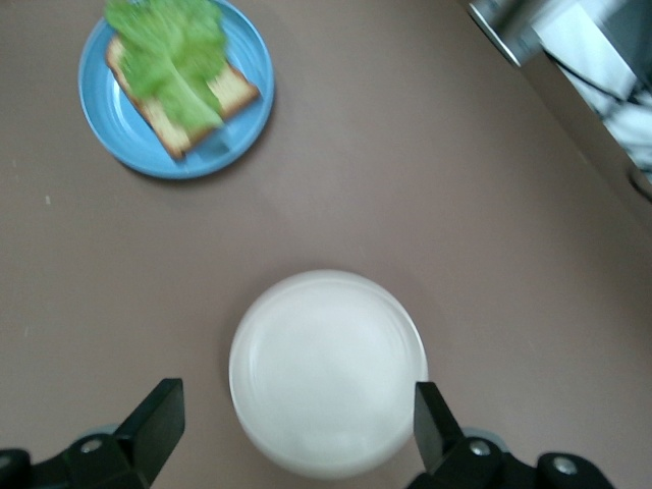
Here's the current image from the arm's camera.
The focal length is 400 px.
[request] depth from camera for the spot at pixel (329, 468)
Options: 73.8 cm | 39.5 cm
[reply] 39.5 cm
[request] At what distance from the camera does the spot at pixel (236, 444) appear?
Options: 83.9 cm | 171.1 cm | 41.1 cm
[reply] 41.1 cm
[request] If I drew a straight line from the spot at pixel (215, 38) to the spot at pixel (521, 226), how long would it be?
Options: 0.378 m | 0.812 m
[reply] 0.378 m
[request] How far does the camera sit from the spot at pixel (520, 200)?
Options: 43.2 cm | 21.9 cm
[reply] 43.2 cm
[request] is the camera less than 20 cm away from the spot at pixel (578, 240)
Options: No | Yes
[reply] No
